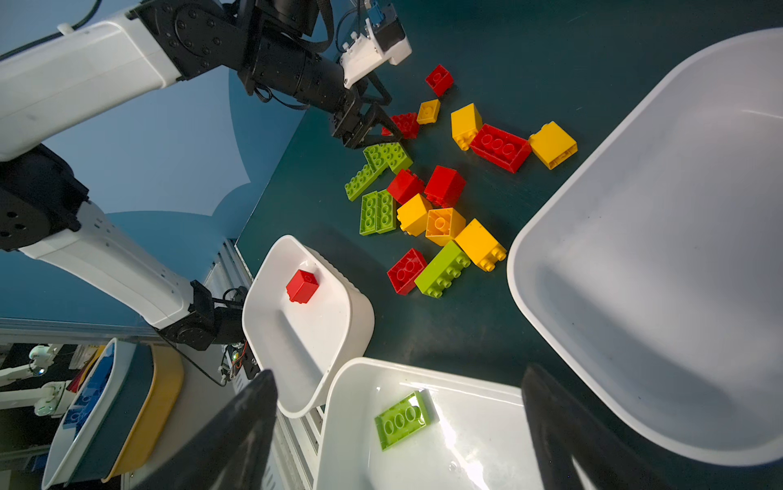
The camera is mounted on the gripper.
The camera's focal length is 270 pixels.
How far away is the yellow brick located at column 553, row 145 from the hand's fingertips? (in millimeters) 290
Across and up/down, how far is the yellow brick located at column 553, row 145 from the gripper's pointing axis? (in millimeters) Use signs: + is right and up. 172, 27
